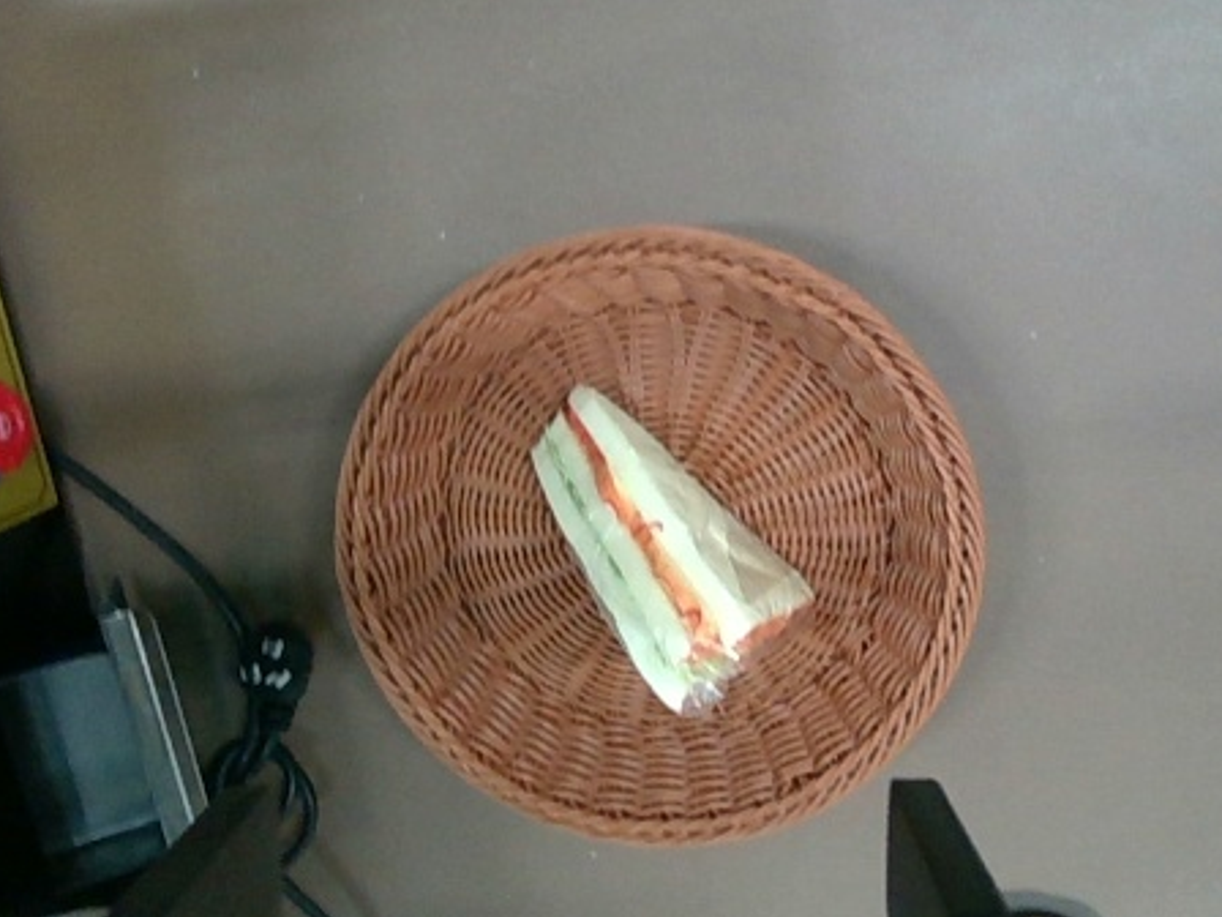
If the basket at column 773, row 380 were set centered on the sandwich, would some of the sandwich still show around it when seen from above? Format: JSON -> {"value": "no"}
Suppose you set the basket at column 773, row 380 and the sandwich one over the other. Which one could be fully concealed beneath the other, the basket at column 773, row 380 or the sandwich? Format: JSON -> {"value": "the sandwich"}
